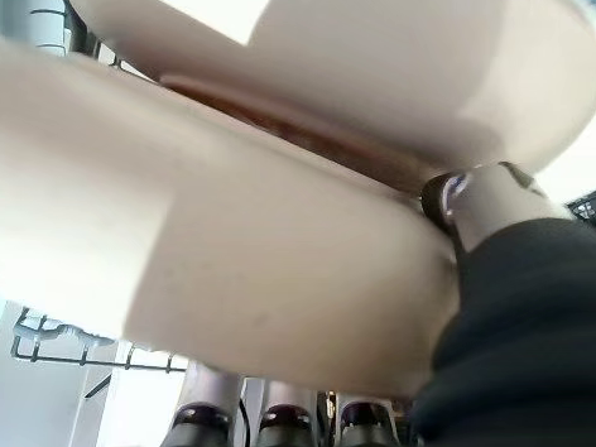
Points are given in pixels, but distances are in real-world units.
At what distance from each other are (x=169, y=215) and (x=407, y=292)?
49 millimetres

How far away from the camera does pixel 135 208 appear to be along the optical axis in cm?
7.1

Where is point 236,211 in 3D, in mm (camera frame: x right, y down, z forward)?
(-11, -2, 73)

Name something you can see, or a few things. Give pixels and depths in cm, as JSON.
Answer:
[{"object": "plate", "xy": [177, 264], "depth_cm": 7.2}]

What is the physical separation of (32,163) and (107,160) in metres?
0.012

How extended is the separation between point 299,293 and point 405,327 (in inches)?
0.96

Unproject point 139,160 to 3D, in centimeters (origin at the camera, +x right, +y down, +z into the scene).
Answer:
(-2.8, -1.1, 7.1)

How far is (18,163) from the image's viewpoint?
6.8 cm

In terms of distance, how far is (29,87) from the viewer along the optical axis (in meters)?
0.072

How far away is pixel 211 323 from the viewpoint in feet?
0.241

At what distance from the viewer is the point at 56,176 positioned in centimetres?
6.9

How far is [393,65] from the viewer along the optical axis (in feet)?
0.319

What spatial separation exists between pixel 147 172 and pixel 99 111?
0.014m

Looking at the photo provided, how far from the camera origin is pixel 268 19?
3.70 inches

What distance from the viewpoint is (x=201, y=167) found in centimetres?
7.3
